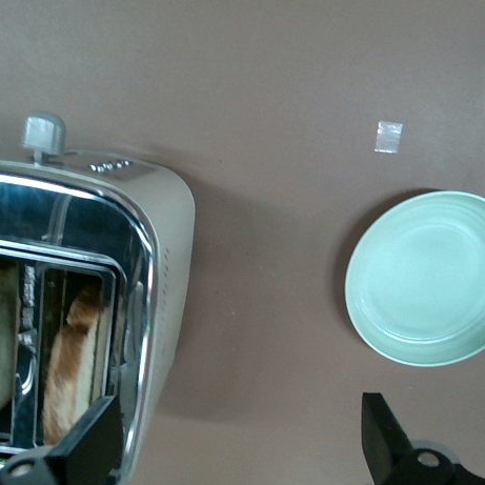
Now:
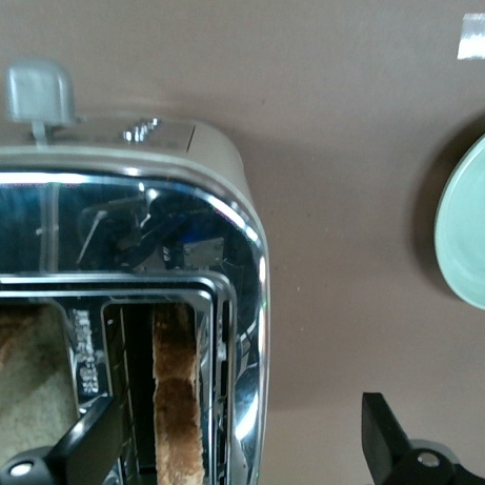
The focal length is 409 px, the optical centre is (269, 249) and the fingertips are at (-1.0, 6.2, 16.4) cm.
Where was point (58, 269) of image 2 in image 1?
[21, 237]
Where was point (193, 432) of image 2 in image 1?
[78, 353]
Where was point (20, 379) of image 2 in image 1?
out of view
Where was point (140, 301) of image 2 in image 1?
[70, 269]
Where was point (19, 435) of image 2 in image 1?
out of view
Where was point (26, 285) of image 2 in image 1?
[1, 246]
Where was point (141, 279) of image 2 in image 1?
[72, 254]
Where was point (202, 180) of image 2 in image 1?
[119, 198]
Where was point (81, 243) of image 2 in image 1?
[38, 224]
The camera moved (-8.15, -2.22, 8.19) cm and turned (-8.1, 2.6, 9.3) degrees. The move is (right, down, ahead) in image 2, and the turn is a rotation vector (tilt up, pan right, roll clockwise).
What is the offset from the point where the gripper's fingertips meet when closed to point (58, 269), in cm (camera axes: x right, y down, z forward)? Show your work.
Same point in image 1: (21, 237)
Lens distortion: small
With the camera's turn undone = (21, 237) rotated by (8.1, -2.6, -9.3) degrees = (-10, 221)
Shift in x = -10 - 58 = -68 px
Pixels from centre = -10 - 269 = -279 px
Depth = (focal length * move right - pixels from centre * move ahead) / shift = (409 * (-8.15) - (-279) * 8.19) / (-68) = (-3333.35 - (-2285.01)) / (-68) = -1048.34 / (-68) = 15.4 cm
Right of the camera = (x - centre x) * depth / focal length = (58 - 269) * 15.4 / 409 = -7.9 cm
Down from the camera = (y - centre y) * depth / focal length = (269 - 249) * 15.4 / 409 = 0.8 cm
Offset = (right, down, depth) - fingertips = (-7.9, 0.8, 15.4) - (-1.0, 6.2, 16.4) = (-6.9, -5.4, -1.0) cm
Is that point where the fingertips would close? no
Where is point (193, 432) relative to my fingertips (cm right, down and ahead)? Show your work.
Same point in image 1: (78, 353)
Lens distortion: small
With the camera's turn undone = (78, 353) rotated by (8.1, -2.6, -9.3) degrees = (76, 325)
Shift in x = 76 - 193 = -117 px
Pixels from centre = 76 - 269 = -193 px
Depth = (focal length * move right - pixels from centre * move ahead) / shift = (409 * (-8.15) - (-193) * 8.19) / (-117) = (-3333.35 - (-1580.67)) / (-117) = -1752.68 / (-117) = 15.0 cm
Right of the camera = (x - centre x) * depth / focal length = (193 - 269) * 15.0 / 409 = -2.8 cm
Down from the camera = (y - centre y) * depth / focal length = (432 - 249) * 15.0 / 409 = 6.7 cm
Offset = (right, down, depth) - fingertips = (-2.8, 6.7, 15.0) - (-1.0, 6.2, 16.4) = (-1.8, 0.5, -1.4) cm
Is that point where the fingertips would close? yes
